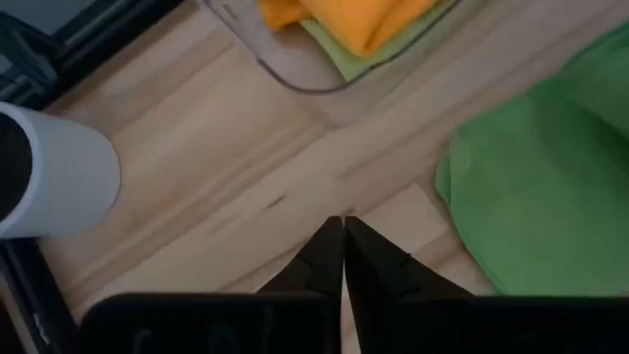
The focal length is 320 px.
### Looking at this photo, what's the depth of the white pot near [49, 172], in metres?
~0.220 m

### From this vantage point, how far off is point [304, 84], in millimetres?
~266 mm

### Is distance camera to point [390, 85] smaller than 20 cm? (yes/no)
No

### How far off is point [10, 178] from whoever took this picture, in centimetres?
~21.9 cm

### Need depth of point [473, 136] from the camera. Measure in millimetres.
~242 mm

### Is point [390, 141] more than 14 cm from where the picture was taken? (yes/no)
Yes

